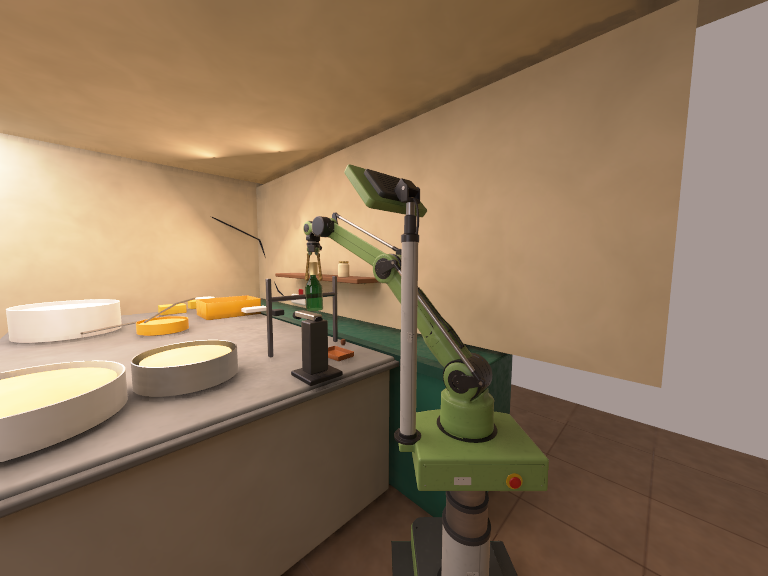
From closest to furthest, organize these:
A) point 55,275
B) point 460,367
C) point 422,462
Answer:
point 422,462 < point 460,367 < point 55,275

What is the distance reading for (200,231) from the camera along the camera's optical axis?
368.6 centimetres

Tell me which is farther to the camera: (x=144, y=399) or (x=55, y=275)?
(x=55, y=275)

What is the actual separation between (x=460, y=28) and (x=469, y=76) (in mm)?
389

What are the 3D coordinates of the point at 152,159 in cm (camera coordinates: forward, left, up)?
(320.2, 258.4, 143.4)

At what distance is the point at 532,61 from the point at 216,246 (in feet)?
12.642

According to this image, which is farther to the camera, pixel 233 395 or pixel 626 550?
pixel 626 550

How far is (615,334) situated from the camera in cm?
136.3

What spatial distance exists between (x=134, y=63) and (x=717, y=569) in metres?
3.935

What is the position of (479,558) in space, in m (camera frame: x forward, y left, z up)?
(0.929, -0.309, -0.876)

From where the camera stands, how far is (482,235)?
70.64 inches

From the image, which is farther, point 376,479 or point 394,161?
point 394,161

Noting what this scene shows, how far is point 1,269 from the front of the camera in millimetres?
2606

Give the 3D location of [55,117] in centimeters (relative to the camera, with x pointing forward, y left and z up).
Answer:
(226.9, 259.8, 134.9)

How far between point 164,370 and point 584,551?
208.8 cm

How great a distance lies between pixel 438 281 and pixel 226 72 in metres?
1.850

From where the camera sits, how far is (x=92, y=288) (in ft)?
9.932

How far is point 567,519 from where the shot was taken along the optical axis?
61.71 inches

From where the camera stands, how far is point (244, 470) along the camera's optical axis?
1113 millimetres

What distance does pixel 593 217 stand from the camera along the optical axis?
1394mm

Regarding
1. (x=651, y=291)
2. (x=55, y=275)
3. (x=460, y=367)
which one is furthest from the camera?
(x=55, y=275)

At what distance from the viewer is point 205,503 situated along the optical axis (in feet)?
3.354

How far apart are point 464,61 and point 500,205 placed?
82.4cm
